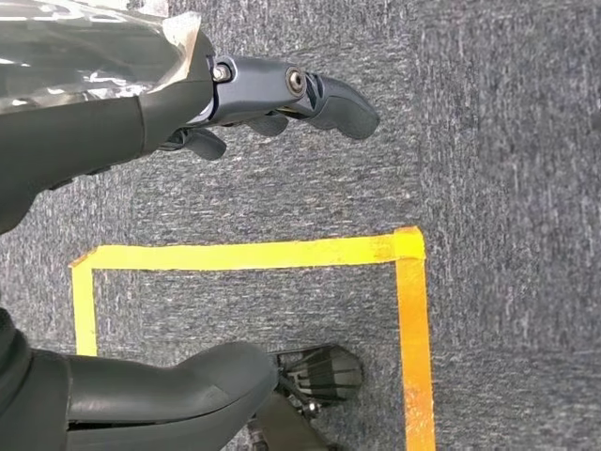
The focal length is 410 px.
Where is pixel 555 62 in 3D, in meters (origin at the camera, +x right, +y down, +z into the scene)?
(0.117, -0.075, 0.193)

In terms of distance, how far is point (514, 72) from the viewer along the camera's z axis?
197mm

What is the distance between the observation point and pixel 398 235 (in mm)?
216

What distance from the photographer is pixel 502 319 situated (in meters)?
0.211

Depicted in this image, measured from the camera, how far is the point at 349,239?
0.220 meters

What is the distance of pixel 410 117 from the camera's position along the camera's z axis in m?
0.208

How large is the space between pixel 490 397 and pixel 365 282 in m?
0.088

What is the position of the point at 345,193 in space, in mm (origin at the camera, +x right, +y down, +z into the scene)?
(23, -17, 218)

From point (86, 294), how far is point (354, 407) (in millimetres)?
178

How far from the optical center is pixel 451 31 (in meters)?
0.198

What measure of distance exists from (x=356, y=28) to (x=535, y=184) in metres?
0.116

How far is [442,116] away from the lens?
0.205 meters

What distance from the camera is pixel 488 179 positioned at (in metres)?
0.205

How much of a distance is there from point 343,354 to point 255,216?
0.296 ft

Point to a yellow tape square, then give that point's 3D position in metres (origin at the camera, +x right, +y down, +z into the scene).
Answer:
(254, 254), at (-0.027, 0.016, 0.230)
